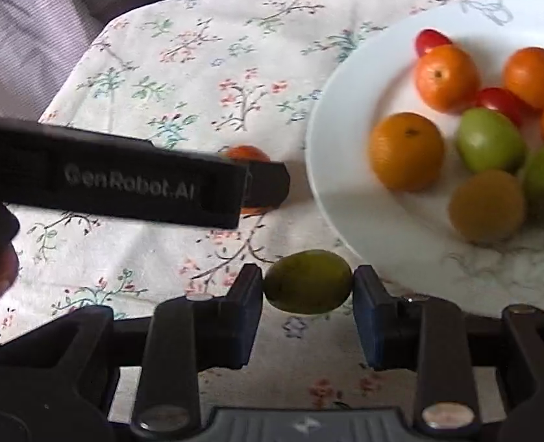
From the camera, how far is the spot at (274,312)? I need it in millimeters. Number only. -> 199
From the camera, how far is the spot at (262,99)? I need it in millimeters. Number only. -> 286
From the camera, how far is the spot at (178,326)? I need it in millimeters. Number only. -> 87
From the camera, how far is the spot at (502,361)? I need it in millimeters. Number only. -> 83
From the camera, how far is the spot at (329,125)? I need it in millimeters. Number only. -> 235
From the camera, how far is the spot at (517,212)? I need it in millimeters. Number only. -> 161
